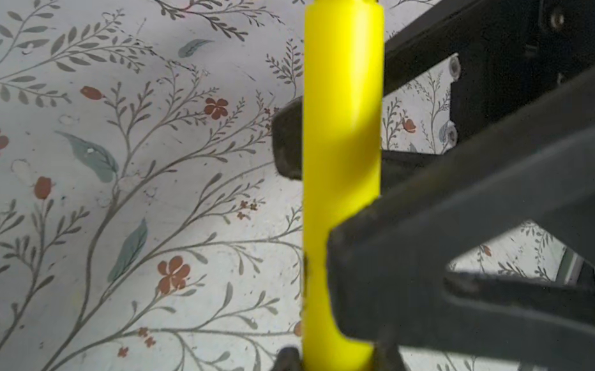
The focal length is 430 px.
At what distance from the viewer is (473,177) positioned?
0.06 metres

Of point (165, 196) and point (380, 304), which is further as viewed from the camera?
point (165, 196)

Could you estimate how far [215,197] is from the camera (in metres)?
0.23

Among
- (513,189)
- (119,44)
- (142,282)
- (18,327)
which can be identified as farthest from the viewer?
(119,44)

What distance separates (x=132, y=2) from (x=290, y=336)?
0.637 ft

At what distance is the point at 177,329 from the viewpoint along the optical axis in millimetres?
210

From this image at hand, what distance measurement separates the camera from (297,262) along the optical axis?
0.24 m

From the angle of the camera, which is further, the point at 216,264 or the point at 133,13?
the point at 133,13

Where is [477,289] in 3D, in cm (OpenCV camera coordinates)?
(2.8, 1.5, 6.6)

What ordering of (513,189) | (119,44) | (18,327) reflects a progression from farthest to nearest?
(119,44) > (18,327) > (513,189)

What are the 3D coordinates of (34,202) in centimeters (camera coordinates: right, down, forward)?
(-11.2, 0.5, 20.2)

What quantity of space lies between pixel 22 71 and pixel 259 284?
0.489ft

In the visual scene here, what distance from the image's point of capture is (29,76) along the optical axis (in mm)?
216

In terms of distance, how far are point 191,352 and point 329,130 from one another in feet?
0.53

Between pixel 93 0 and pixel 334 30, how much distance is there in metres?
0.22

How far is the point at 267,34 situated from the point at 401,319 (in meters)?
0.25

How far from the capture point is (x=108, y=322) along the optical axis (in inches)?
7.88

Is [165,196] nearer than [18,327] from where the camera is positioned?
No

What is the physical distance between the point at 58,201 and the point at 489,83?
0.19m

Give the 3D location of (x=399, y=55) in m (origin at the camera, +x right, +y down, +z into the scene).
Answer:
(0.026, -0.031, 0.104)

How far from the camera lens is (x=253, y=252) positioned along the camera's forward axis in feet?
0.77

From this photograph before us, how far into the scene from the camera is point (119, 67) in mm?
235

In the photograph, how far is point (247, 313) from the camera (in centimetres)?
22.4
